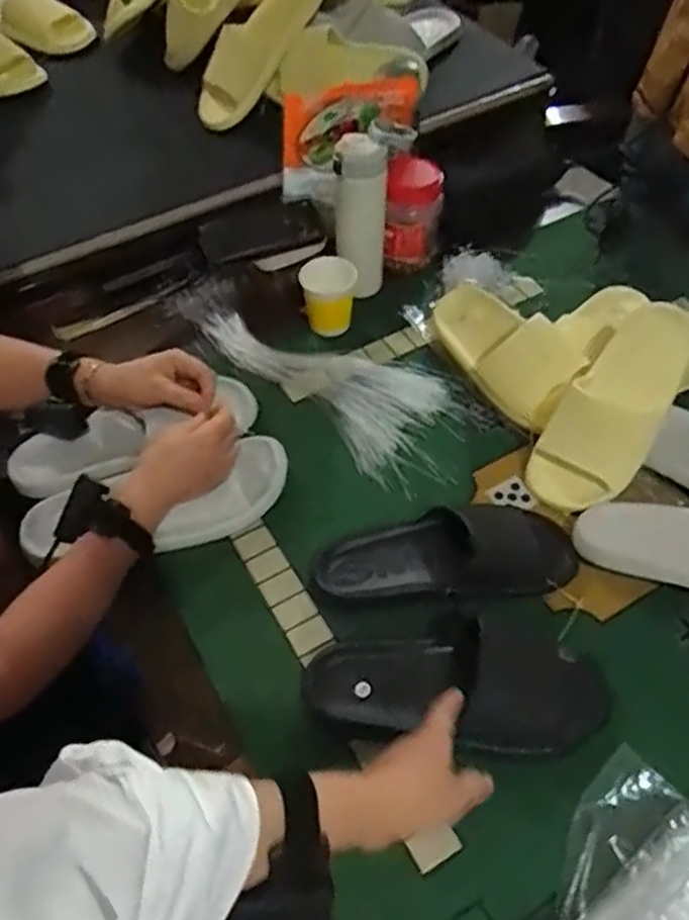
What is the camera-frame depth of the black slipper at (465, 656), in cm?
64.9
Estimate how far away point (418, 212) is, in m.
0.98
